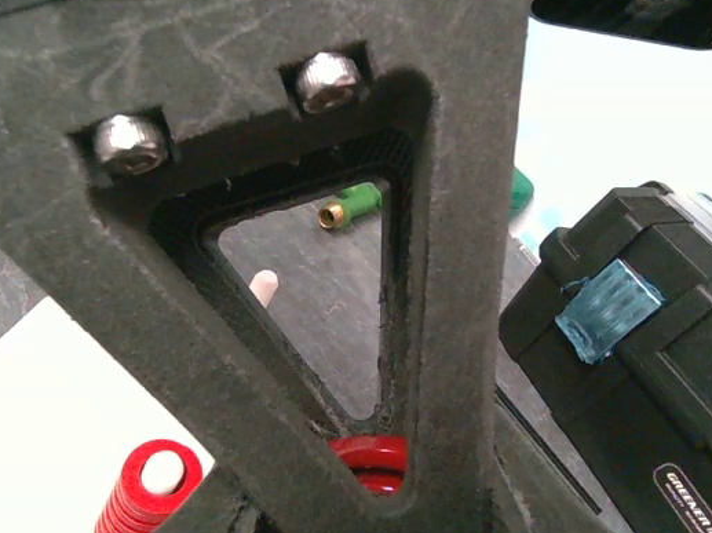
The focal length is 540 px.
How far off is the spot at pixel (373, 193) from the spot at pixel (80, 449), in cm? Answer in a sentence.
The Euclidean distance from the spot at pixel (80, 449) to the spot at pixel (373, 193) measures 35 cm.
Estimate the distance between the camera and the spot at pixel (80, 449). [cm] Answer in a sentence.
The spot at pixel (80, 449) appears at a camera distance of 25 cm.
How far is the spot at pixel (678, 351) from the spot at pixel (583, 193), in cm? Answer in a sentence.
Measured in 3D, the distance from the spot at pixel (678, 351) to the spot at pixel (583, 193) is 32 cm.
